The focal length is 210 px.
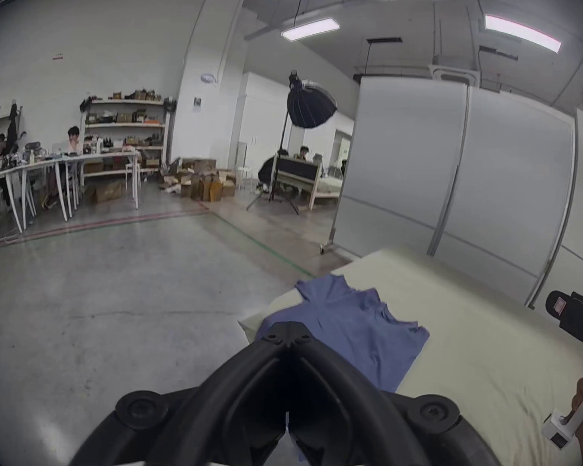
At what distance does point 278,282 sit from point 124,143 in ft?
14.828

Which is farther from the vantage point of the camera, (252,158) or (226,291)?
(252,158)

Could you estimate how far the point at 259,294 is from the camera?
130.0 cm

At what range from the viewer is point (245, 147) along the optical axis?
482.0cm

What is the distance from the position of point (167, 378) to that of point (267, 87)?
6.653m

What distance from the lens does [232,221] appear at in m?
2.469

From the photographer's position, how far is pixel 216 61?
391.5 cm

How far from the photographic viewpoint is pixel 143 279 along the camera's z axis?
1162 millimetres

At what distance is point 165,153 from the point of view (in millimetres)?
4193

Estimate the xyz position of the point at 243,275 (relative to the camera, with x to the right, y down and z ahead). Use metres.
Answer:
(-0.345, 0.301, 1.473)

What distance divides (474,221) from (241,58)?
6543 mm

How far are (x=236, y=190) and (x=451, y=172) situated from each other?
3809 millimetres

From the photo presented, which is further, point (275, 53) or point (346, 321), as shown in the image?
point (275, 53)

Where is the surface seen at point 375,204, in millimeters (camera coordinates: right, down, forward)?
(747, -257, 1779)

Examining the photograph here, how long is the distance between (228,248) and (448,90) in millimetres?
2297

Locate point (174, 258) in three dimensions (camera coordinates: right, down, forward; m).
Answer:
(-0.907, 0.200, 1.486)

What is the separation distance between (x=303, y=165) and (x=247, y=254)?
97.59 inches

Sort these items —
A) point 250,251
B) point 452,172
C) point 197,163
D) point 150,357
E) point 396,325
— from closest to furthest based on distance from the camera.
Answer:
point 396,325 < point 150,357 < point 452,172 < point 250,251 < point 197,163

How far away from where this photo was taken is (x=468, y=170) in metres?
1.175

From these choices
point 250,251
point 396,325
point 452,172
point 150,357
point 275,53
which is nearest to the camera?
point 396,325

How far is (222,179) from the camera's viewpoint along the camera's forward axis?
375.8 cm

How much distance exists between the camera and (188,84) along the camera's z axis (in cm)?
371.6

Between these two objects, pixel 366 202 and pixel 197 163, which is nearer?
pixel 366 202
